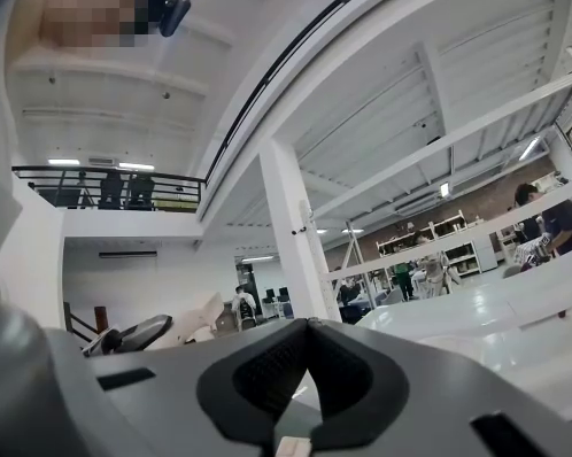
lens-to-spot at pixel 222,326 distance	12.1 feet
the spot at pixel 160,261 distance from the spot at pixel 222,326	6.8 feet
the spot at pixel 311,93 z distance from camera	3.4 feet
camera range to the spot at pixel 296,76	3.8 feet
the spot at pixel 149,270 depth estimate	11.2 feet
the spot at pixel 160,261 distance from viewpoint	11.8 feet
